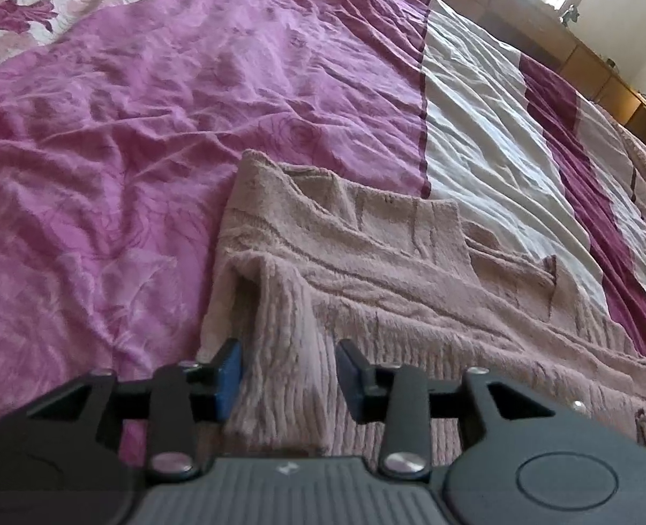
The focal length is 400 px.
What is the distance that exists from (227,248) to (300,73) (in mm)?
294

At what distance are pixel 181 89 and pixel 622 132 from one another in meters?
1.157

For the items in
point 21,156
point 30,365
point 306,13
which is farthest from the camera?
point 306,13

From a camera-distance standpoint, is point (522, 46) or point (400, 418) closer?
point (400, 418)

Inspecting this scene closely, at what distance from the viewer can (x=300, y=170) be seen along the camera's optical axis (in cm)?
29.3

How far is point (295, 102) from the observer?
36.7cm

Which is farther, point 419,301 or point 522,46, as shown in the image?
point 522,46

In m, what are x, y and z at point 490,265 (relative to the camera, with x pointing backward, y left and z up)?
(-0.334, -0.150, -0.004)

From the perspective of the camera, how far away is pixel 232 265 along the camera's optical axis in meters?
0.205

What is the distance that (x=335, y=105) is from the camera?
0.407 meters

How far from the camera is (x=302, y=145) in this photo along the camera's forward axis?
0.328m

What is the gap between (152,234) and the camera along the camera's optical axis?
216 mm

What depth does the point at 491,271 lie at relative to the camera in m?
0.332

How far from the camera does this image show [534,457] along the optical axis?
0.190 ft

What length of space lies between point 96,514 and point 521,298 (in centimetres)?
36.1

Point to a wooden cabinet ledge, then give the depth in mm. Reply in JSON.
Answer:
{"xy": [605, 77], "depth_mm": 1802}

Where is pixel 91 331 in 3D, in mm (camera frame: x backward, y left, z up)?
(-164, 109, -34)

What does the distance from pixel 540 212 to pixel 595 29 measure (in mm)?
2761

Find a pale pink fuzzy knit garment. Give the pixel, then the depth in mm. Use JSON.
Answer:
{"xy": [390, 275], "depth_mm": 264}
